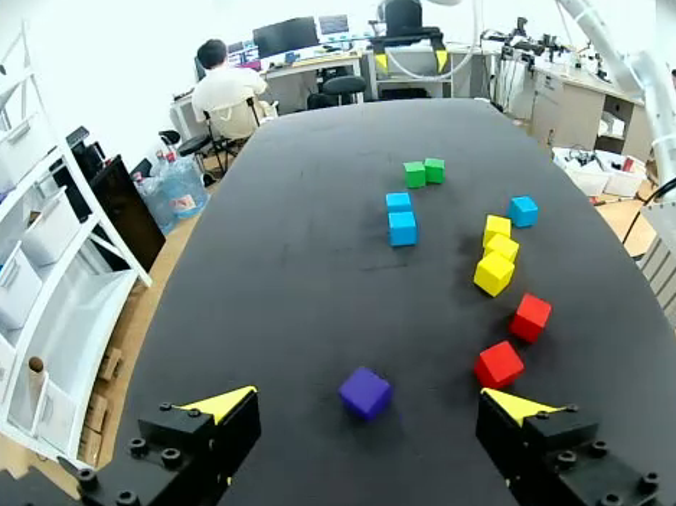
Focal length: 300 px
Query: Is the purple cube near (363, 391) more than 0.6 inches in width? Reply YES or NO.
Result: YES.
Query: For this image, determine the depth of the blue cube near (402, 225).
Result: 13.9 inches from the camera.
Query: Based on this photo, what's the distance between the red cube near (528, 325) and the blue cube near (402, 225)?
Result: It comes to 7.1 inches.
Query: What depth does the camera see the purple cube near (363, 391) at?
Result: Depth: 9.0 inches.
